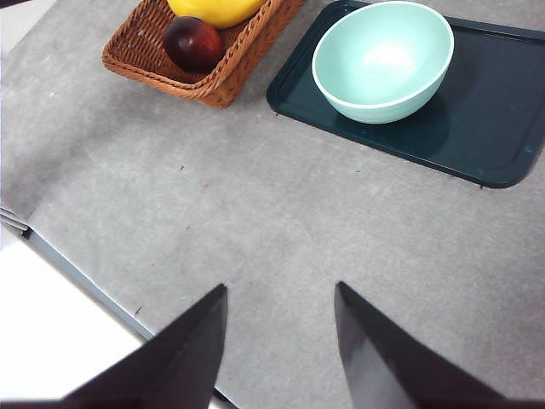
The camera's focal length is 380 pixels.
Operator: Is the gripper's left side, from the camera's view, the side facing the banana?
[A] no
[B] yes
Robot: [B] yes
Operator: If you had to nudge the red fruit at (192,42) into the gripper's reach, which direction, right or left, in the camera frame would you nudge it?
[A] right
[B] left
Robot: [A] right
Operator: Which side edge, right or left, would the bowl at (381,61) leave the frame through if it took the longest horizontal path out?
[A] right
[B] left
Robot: [B] left
